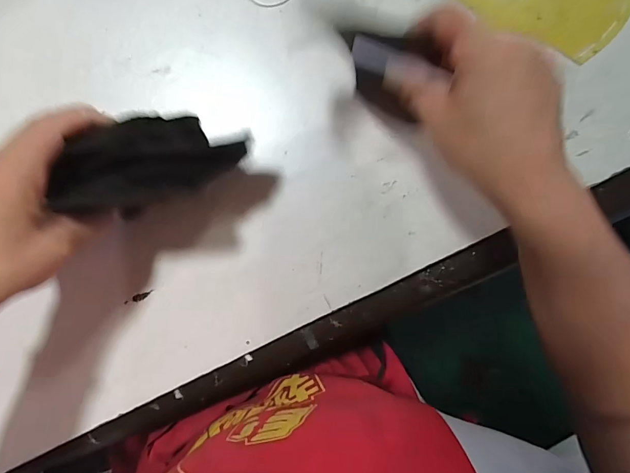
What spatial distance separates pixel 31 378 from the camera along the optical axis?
12.82 inches

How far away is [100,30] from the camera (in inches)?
12.34

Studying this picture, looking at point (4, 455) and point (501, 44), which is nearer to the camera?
point (501, 44)

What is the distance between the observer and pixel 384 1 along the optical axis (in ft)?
1.04

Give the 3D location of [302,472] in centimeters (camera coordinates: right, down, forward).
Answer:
(-0.7, 11.3, 18.4)

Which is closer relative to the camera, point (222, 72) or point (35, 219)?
point (35, 219)

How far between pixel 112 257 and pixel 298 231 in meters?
0.16

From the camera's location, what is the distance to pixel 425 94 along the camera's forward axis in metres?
0.24

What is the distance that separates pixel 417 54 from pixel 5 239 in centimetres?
27.8

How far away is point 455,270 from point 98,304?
319 millimetres

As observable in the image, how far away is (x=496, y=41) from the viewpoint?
0.20 m

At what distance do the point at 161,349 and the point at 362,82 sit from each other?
286 millimetres

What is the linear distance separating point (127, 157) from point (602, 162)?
0.38 meters

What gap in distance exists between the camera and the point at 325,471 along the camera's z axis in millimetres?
184

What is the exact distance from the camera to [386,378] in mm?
438

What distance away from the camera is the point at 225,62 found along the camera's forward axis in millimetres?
324

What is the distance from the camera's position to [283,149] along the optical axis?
12.74 inches

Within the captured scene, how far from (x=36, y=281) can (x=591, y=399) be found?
0.36m

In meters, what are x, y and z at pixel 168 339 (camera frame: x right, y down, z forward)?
(-0.131, 0.091, 0.329)

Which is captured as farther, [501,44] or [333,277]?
[333,277]

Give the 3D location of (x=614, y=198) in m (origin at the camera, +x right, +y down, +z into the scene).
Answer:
(0.259, -0.034, 0.339)
